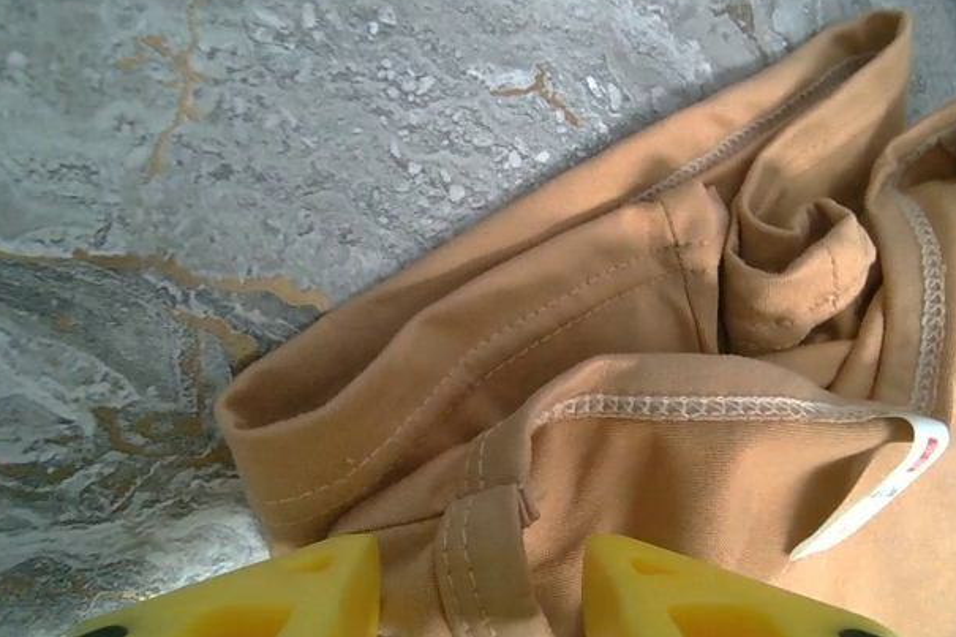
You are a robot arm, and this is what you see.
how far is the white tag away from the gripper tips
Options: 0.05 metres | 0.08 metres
0.08 metres
